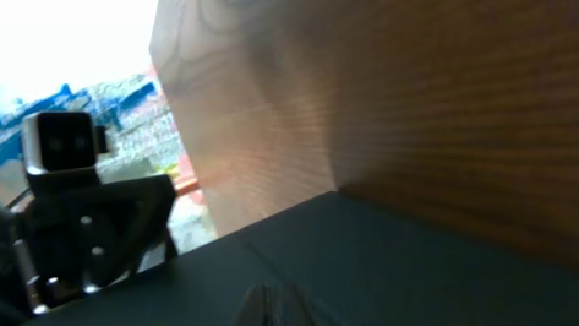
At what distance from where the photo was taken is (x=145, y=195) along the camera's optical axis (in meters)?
0.23

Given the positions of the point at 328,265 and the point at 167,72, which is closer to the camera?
the point at 328,265

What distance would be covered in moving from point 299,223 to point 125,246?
11.3 centimetres

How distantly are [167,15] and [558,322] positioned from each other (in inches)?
23.79

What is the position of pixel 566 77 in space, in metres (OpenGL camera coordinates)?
(0.087, 0.027, -0.130)

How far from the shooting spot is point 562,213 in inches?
5.80

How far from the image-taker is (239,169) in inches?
21.44

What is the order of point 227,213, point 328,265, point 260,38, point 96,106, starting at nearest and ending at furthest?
point 328,265
point 260,38
point 227,213
point 96,106

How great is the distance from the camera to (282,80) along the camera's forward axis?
31.7 centimetres

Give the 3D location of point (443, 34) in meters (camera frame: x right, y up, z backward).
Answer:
(0.062, 0.052, -0.165)

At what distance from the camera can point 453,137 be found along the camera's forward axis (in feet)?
0.59

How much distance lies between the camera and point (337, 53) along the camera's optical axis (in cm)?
23.6

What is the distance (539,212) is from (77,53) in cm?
100.3

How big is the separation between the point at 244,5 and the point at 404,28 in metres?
0.19

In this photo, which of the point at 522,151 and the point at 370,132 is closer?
the point at 522,151

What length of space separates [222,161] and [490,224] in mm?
484

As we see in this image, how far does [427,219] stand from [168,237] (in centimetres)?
18.8

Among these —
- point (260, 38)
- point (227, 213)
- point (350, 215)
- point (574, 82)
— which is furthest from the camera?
point (227, 213)

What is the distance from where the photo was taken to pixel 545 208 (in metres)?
0.15

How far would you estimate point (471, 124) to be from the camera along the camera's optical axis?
0.17 metres

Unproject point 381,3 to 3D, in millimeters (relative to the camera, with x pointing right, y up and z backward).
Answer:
(43, 75, -189)

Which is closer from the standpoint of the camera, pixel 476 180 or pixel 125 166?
pixel 476 180

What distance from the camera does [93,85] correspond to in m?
1.08
